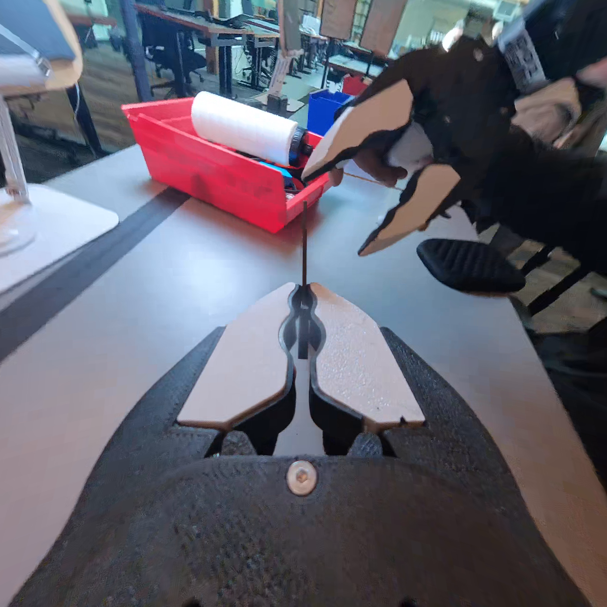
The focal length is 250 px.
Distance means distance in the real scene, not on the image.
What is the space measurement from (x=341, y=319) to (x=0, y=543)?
24.7 cm

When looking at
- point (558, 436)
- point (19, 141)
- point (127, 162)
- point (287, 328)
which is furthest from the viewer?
point (19, 141)

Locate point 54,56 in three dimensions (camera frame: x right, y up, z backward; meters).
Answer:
(-0.260, 0.258, -0.266)

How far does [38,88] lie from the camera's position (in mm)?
258

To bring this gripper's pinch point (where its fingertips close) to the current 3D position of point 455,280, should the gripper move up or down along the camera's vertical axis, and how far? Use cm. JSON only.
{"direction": "up", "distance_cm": 2.7}

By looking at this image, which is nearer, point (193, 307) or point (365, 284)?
point (193, 307)

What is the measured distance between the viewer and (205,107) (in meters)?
0.444

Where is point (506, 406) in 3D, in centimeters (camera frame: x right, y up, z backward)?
(22.5, -11.4, -28.2)

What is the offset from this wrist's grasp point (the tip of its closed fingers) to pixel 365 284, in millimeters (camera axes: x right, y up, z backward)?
(93, 20, -234)

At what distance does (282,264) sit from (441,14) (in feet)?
21.474

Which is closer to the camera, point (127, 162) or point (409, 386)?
point (409, 386)

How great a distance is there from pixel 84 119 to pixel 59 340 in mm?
2434

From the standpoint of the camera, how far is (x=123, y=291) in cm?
28.9

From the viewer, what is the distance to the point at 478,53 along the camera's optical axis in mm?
171

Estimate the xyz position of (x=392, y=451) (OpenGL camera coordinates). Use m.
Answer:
(0.021, -0.034, -0.058)

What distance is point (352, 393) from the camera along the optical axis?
71 mm

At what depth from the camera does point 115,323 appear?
0.262 meters

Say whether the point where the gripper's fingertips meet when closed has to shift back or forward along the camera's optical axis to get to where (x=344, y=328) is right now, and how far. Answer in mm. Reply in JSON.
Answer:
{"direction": "back", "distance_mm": 50}

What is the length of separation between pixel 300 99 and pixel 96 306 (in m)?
1.319

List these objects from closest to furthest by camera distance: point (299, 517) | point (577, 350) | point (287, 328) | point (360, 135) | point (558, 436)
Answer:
point (299, 517)
point (287, 328)
point (360, 135)
point (558, 436)
point (577, 350)

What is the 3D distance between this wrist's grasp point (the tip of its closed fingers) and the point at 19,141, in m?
2.830

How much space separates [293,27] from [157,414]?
4.120ft

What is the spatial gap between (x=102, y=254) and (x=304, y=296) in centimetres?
32.5

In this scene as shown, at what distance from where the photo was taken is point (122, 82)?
3.201 meters

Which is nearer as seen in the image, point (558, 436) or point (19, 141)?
point (558, 436)

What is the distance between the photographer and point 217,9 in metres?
3.871

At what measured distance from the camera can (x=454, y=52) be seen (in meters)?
0.169
